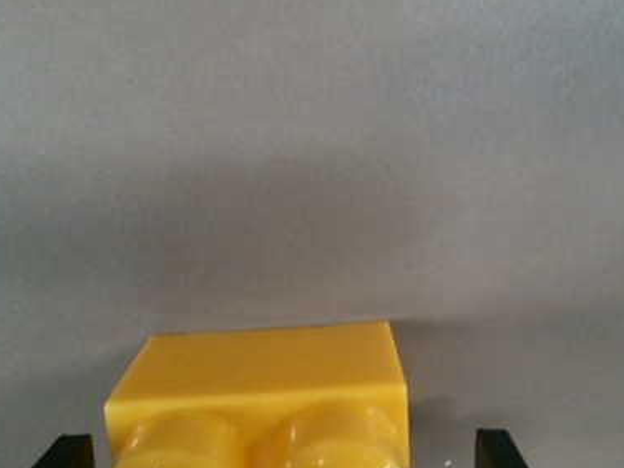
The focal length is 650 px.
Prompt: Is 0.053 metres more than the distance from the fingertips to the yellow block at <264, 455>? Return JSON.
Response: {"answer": true}

